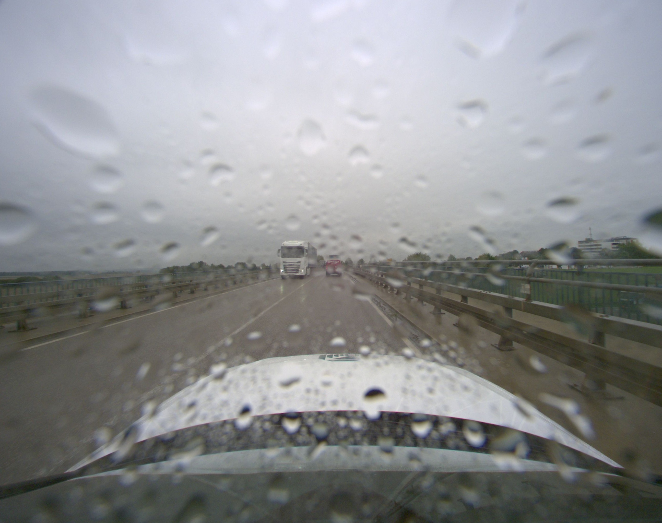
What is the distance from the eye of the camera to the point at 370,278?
61.2 feet

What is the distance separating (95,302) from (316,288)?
8885 mm

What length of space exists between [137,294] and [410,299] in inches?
379

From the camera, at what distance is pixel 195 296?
11.3 meters

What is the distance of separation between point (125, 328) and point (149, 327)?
0.53 meters

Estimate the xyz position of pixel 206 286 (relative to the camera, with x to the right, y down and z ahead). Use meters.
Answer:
(-7.17, 1.43, 13.70)

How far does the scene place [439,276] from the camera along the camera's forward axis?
12.6 metres

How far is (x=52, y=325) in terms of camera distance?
599 cm

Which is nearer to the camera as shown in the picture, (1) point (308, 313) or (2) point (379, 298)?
(1) point (308, 313)

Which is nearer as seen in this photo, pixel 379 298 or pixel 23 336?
pixel 23 336

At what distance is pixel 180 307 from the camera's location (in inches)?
342

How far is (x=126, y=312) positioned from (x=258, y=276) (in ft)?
50.6

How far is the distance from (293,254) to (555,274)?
69.7ft

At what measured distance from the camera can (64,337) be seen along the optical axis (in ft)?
17.1

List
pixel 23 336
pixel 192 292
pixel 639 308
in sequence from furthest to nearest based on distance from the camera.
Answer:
pixel 192 292 > pixel 23 336 > pixel 639 308

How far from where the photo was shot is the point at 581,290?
5321mm

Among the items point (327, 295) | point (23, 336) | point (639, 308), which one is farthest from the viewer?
point (327, 295)

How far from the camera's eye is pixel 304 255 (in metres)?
25.0

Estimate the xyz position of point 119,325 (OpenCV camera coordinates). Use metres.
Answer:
(-5.49, 1.64, 6.30)

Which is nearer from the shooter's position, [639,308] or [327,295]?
[639,308]

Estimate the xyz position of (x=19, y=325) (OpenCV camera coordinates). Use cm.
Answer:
(-721, 147, 565)

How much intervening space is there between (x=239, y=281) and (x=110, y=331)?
1449 cm

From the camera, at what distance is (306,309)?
778cm
